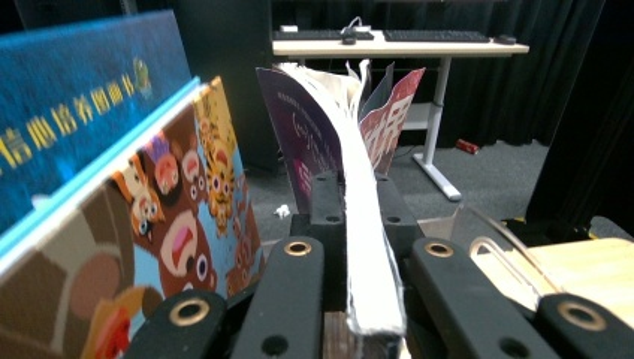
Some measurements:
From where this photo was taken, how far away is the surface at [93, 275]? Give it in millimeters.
86 millimeters.
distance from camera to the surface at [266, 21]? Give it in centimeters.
125.0 centimeters.
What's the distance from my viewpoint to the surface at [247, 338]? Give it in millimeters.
51 millimeters.
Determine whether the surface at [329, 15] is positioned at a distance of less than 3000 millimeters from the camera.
Yes.
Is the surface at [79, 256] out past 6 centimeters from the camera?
Yes.
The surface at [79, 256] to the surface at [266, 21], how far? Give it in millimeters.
1336 millimeters.
